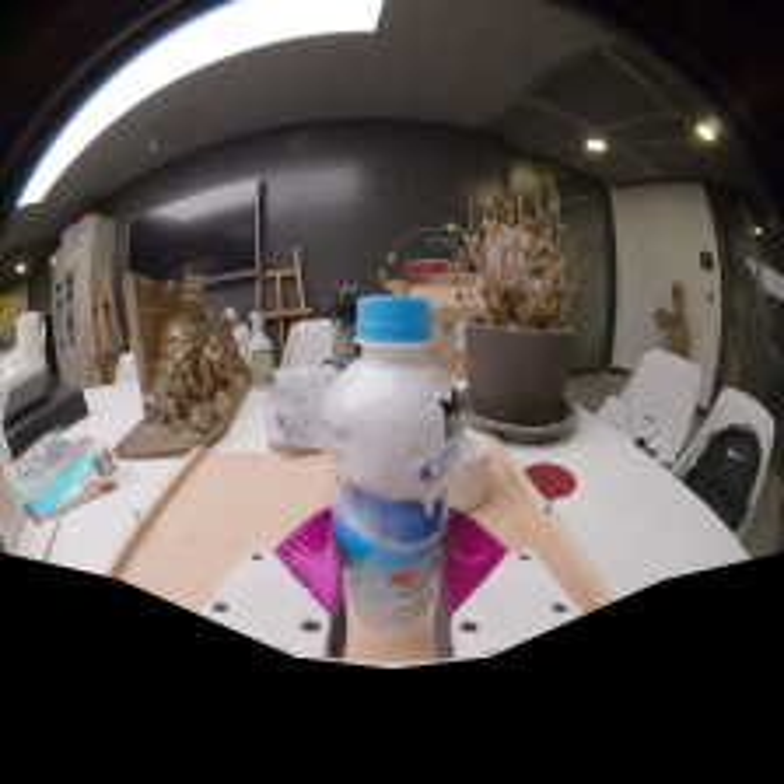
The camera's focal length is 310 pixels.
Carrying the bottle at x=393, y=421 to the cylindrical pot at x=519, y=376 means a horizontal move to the right in the frame.
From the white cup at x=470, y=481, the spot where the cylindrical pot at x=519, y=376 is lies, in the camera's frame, 13 centimetres to the right, 13 centimetres up and 15 centimetres forward.
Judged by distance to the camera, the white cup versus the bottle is farther.
